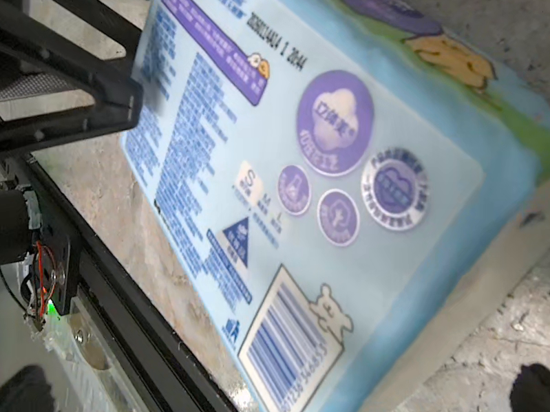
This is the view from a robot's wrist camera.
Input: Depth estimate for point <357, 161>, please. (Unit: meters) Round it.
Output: 0.10 m
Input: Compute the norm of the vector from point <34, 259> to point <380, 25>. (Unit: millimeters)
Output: 395 mm
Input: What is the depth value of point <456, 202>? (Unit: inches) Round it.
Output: 3 in
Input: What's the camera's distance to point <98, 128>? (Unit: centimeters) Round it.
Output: 16 cm
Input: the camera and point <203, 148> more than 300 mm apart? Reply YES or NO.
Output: NO
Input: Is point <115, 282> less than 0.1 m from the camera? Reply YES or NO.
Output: NO
